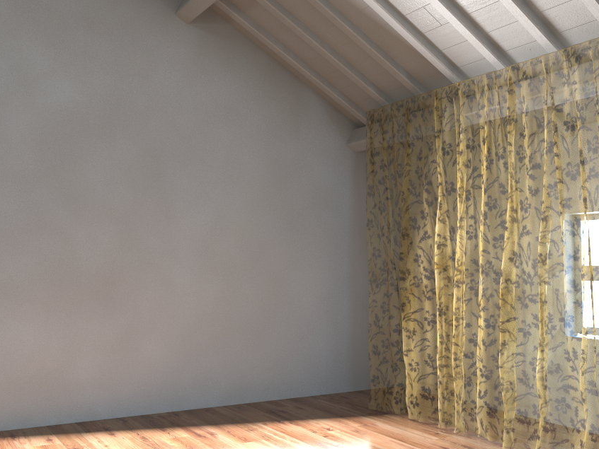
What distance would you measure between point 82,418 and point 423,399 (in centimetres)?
1110

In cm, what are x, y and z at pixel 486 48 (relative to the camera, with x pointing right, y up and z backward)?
(130, 123, -432)

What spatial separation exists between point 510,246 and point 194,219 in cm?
1719

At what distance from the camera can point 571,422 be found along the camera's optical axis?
38.2ft

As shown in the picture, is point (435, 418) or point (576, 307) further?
point (435, 418)

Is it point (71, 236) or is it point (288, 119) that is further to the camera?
point (288, 119)

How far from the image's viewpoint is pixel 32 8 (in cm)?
462

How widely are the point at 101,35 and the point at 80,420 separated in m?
2.92

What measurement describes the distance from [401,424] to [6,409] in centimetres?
282

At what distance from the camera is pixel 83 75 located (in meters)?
4.79

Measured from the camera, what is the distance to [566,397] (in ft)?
38.8

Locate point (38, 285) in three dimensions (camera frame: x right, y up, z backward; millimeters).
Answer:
(-1876, -437, -4559)

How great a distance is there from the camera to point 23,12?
4.58 metres

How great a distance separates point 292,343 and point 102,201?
2.08 metres

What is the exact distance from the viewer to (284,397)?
5.60 m

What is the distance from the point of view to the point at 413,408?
70.9ft

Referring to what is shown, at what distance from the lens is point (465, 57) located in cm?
460

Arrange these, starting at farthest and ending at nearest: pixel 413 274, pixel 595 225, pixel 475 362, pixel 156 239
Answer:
pixel 413 274 > pixel 475 362 > pixel 595 225 > pixel 156 239

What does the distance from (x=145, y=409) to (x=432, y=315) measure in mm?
10954

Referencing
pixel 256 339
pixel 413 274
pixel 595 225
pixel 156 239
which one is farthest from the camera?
pixel 413 274

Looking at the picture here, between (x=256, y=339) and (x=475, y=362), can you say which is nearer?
(x=256, y=339)

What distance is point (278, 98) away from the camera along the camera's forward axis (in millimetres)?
5718

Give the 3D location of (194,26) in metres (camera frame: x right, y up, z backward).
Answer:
(-0.89, 1.68, -5.31)
